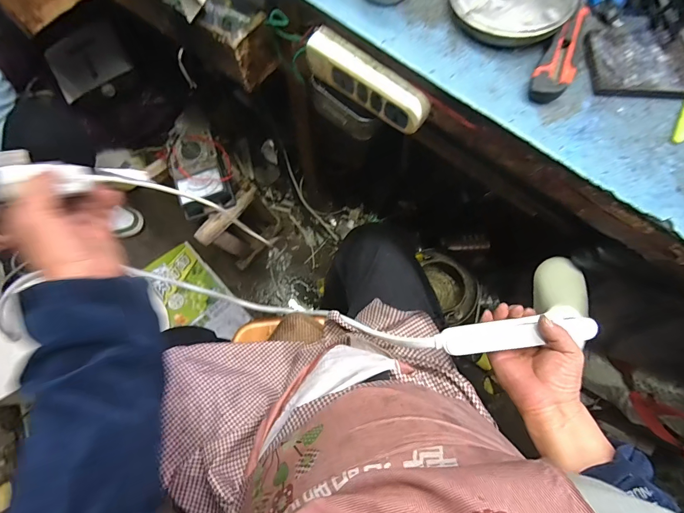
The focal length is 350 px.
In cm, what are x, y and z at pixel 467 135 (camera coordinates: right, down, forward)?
(15.8, -15.2, 43.7)

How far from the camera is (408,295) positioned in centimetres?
60.2

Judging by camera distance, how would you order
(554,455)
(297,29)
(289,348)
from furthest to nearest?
(289,348) → (297,29) → (554,455)

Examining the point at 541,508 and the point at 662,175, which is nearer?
the point at 541,508

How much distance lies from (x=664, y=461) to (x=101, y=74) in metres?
1.980

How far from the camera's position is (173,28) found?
1.879 ft

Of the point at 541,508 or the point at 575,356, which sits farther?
the point at 575,356

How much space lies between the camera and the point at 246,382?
22.95 inches

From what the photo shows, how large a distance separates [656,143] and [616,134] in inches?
1.66

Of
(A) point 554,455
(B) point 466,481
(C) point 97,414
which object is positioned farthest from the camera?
(A) point 554,455

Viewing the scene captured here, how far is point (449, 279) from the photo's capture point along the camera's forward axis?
3.721 feet

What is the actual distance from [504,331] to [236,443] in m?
0.414

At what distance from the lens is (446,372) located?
1.621 ft

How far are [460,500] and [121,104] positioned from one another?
141.6cm

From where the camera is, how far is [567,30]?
393 mm

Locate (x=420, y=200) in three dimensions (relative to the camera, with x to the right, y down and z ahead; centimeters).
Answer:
(24.6, -17.6, 108.4)

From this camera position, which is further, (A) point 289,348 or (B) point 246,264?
(B) point 246,264

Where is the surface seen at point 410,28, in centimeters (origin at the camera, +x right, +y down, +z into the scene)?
(8.1, -26.8, 40.8)

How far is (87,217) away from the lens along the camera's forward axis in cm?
38.8

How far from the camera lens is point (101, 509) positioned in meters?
0.282

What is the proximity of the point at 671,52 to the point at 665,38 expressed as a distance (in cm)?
1.8

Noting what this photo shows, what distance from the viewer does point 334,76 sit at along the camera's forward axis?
0.461m

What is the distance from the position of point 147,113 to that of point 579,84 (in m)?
1.281
